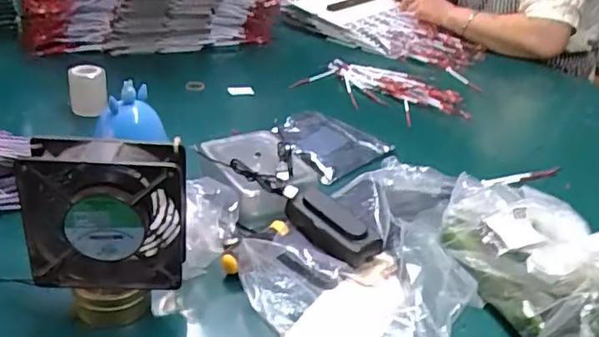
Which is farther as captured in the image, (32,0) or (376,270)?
(32,0)

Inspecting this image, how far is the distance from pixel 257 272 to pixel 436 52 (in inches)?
32.64

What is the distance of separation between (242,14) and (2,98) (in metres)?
0.484

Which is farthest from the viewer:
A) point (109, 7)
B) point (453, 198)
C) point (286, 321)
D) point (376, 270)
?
point (109, 7)

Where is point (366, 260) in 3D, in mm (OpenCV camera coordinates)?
(67, 92, 555)

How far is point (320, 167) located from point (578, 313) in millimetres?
366

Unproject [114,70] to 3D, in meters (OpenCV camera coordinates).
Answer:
(-0.361, -0.191, 1.089)

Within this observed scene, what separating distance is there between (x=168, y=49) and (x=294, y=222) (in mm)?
668

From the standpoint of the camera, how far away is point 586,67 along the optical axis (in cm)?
130.9

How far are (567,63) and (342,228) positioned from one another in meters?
0.938

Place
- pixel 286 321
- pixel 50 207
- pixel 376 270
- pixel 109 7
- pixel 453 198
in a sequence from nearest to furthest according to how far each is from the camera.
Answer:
pixel 50 207
pixel 286 321
pixel 376 270
pixel 453 198
pixel 109 7

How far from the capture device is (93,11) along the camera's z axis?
1.052m

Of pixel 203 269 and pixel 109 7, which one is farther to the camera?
pixel 109 7

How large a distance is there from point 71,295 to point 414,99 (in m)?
0.674

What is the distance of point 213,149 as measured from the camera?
0.673 m

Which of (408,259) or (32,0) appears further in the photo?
(32,0)

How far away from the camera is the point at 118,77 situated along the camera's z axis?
1103 millimetres

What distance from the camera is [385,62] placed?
1172mm

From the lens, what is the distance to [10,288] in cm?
47.4

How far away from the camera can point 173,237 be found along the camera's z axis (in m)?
0.495

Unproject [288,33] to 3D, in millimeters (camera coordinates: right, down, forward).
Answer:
(-25, -304, 1258)

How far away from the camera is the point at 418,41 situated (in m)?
1.206

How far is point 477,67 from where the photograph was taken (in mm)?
1189
